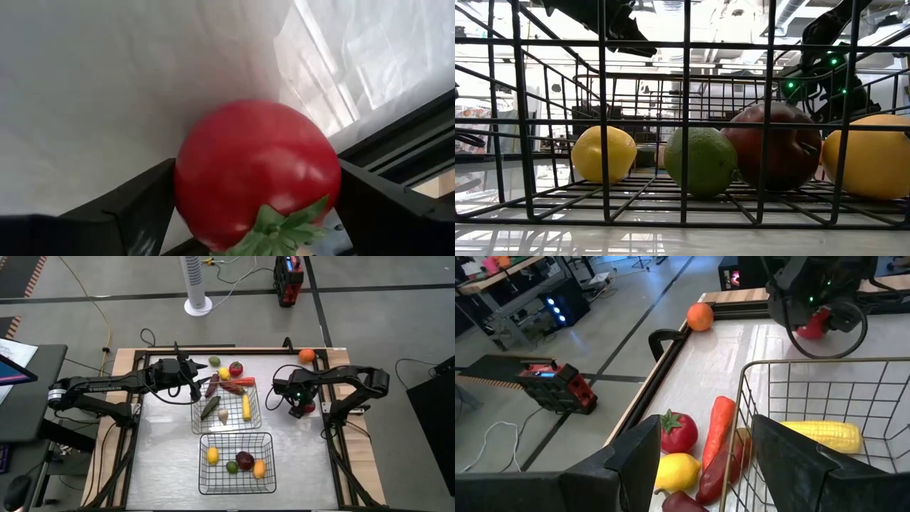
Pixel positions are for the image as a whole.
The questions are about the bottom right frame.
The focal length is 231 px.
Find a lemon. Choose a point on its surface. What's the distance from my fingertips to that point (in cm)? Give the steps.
Where the fingertips would meet: pixel (706, 426), depth ≈ 11.0 cm
Lemon: pixel (677, 471), depth ≈ 31.1 cm
Ahead = object depth - fingertip depth = 31.1 - 11.0 = 20.1 cm
Right of the fingertips ≈ -2.1 cm
Down from the fingertips ≈ 9.6 cm
Distance = √(ahead² + right² + down²) = √(20.1² + (-2.1)² + 9.6²) = 22.4 cm
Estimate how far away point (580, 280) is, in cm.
416.0
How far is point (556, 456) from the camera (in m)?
1.554
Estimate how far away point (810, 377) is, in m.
0.426
